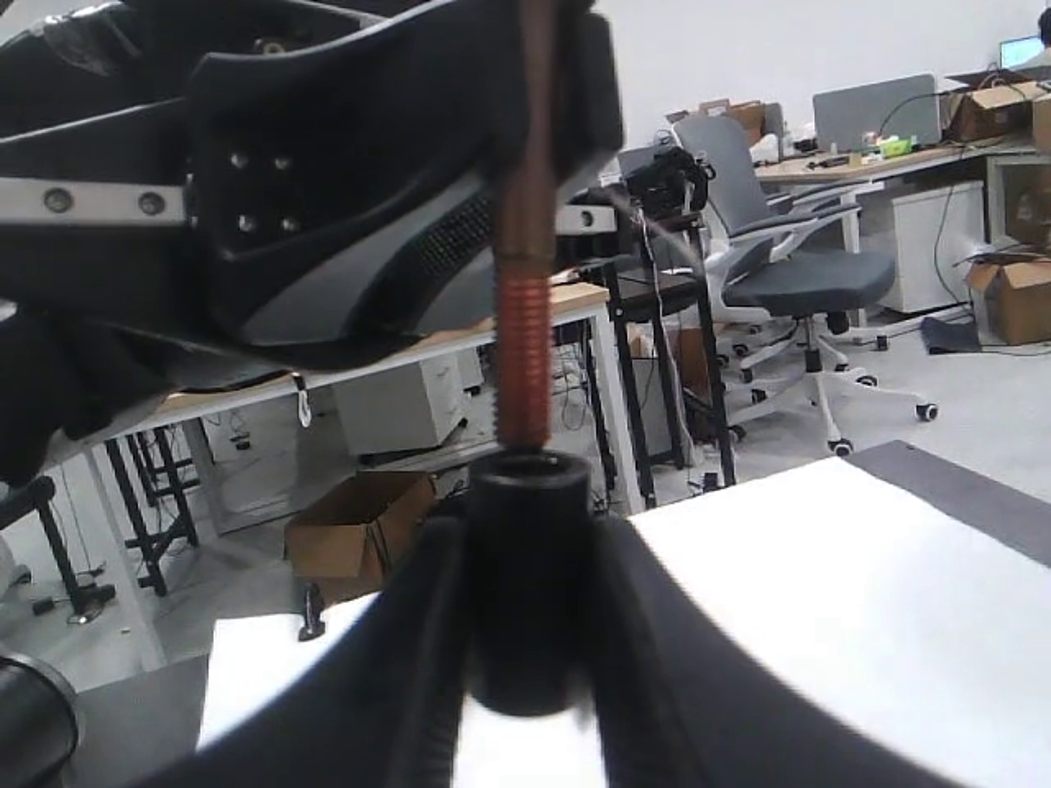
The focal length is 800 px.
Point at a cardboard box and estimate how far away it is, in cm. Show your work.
Position in the image: (355, 534)
Endpoints: (303, 578), (432, 482)
Apparent size = sqrt((432 - 303)^2 + (578 - 482)^2) = 161 px
True size ≈ 42.6 cm
Depth = focal length * true size / apparent size = 800 * 42.6 / 161 = 211.7 cm
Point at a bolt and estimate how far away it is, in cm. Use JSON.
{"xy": [56, 197], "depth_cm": 14.6}
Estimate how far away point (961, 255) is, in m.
3.411
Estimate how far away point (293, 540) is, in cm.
208.3
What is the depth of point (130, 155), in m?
0.155
